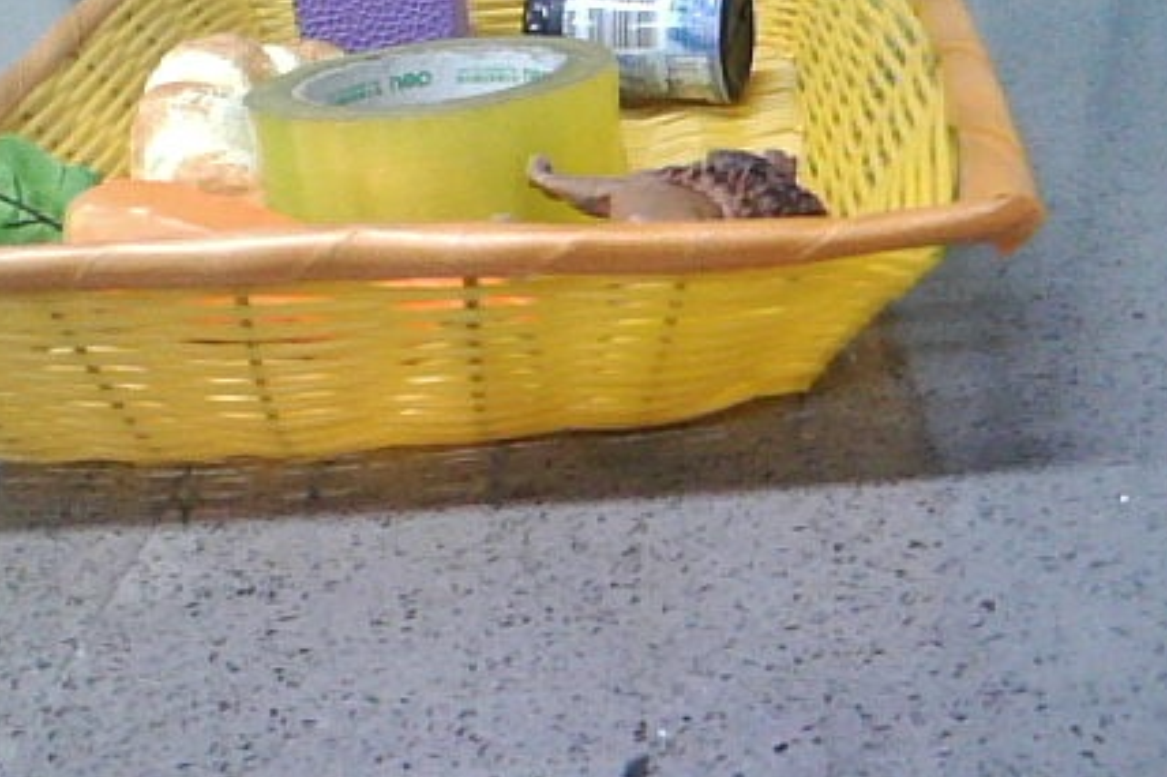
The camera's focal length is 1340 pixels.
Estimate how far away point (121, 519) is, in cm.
31.2
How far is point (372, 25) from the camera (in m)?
0.51
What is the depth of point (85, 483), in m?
0.33
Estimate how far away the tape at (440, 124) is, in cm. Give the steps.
Actual span ~ 10.4 cm
Edge pixels: (258, 135), (620, 126)
Span in the image = sqrt((620 - 258)**2 + (135 - 126)**2) = 362 px
Distance from the camera = focal length * actual span / span in the image = 1340 * 10.4 / 362 = 38.5 cm
